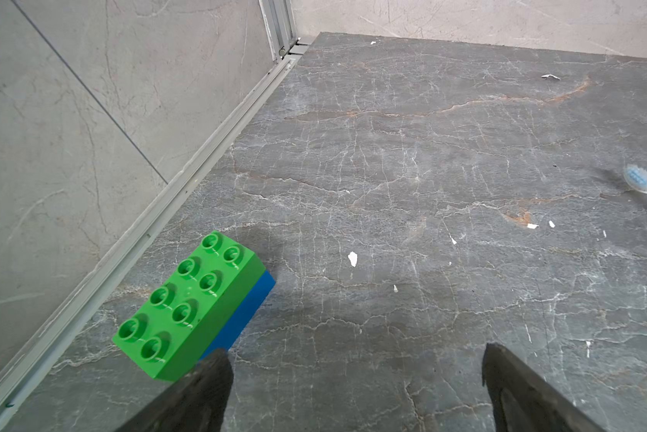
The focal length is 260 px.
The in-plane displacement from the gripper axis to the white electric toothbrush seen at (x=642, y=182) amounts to 20.0 cm right and 2.9 cm up.
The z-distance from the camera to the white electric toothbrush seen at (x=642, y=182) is 18.2 cm.
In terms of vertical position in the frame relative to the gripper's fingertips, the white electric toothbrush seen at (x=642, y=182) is further up.
